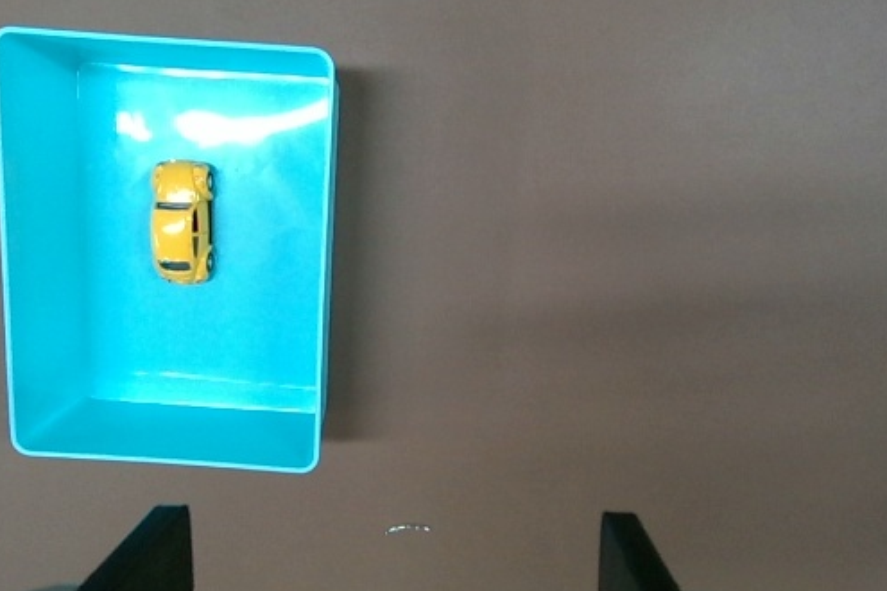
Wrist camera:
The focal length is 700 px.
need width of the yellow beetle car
4.7 cm.
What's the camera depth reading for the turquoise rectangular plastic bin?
63.3 cm.
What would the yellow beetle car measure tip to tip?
10.2 cm.
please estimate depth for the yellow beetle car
57.2 cm.
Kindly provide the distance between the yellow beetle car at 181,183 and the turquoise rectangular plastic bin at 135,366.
18.2 cm.
